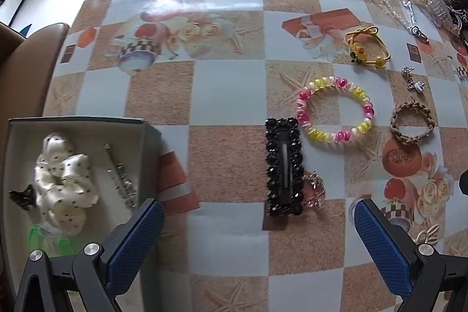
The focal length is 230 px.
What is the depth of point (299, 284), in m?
0.160
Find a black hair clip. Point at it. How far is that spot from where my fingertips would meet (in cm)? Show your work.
Where the fingertips would meet: at (258, 193), depth ≈ 13.1 cm
Black hair clip: at (284, 156), depth ≈ 17.9 cm
Ahead = object depth − fingertip depth = 17.9 − 13.1 = 4.8 cm
Right of the fingertips ≈ 2.0 cm
Down from the fingertips ≈ -1.7 cm
Total distance = √(ahead² + right² + down²) = √(4.8² + 2.0² + (-1.7)²) = 5.5 cm
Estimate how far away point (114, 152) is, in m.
0.169
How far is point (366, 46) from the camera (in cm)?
21.6
